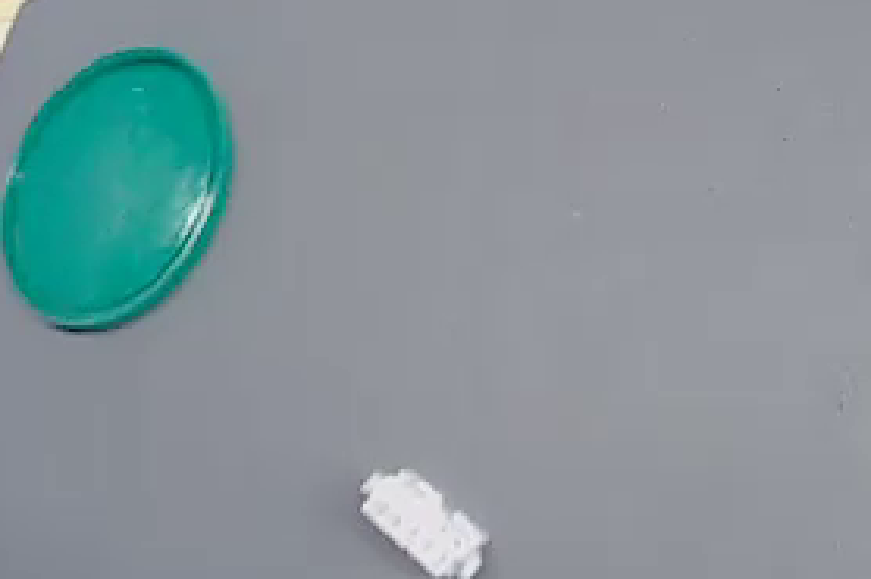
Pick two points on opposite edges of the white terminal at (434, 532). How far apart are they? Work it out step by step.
Physical span ~ 3.2 cm
Edge pixels: (370, 475), (477, 571)
Span in pixels = sqrt((477 - 370)**2 + (571 - 475)**2) = 144 px
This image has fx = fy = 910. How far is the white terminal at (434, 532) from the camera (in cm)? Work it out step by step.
Depth = focal length * physical span / span in pixels = 910 * 3.2 / 144 = 20.2 cm
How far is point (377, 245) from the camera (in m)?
0.222
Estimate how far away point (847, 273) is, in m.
0.207
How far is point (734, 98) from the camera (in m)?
0.220
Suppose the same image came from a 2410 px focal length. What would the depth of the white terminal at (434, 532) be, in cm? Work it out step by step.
Depth = focal length * physical span / span in pixels = 2410 * 3.2 / 144 = 53.6 cm
